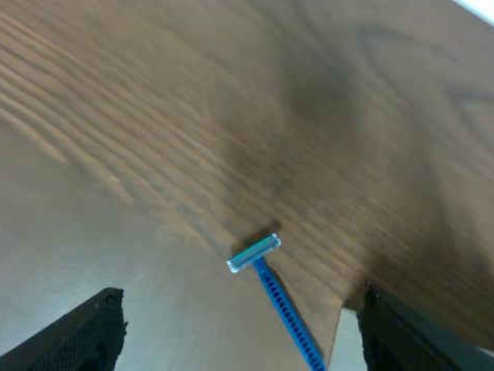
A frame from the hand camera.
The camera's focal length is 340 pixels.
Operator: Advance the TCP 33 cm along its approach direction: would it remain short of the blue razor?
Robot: nope
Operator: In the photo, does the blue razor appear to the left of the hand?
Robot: nope
